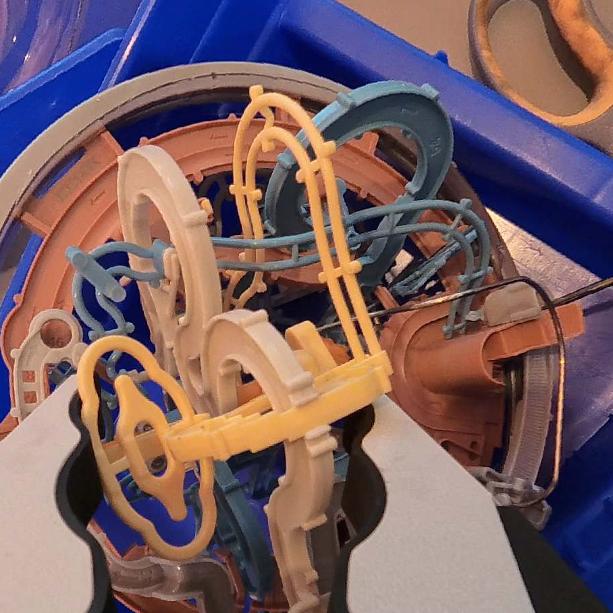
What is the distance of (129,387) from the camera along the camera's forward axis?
4.39 inches

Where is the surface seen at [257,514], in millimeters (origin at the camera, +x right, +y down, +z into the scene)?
(-14, 61, 147)

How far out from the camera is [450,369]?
0.194 m

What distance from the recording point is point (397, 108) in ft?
0.560

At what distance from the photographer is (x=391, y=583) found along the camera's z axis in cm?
7.1

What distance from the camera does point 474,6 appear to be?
0.827 feet

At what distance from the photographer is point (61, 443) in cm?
9.5

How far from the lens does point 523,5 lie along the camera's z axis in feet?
0.856

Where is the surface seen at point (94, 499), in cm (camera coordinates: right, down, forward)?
(-4.2, 3.8, 9.7)

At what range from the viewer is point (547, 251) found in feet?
0.798

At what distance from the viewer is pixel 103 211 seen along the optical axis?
0.171 m

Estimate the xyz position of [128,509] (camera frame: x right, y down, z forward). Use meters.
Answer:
(-0.038, 0.043, 0.105)
